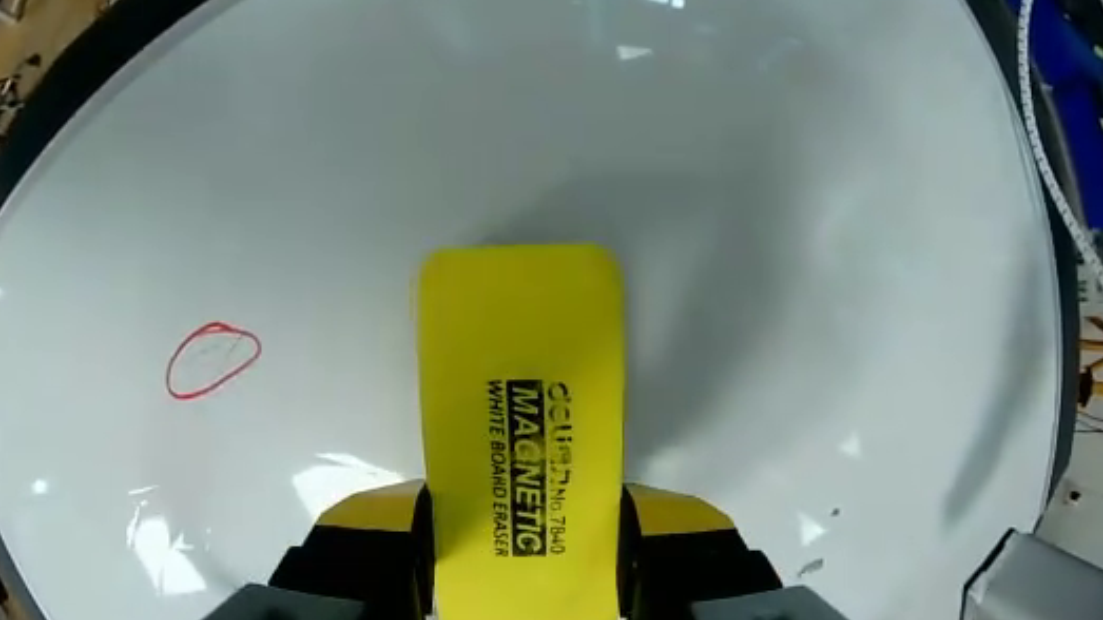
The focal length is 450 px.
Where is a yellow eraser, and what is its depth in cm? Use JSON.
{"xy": [521, 349], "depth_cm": 9.5}
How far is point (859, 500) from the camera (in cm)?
13.8
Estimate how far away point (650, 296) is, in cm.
13.5
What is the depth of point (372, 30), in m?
0.13
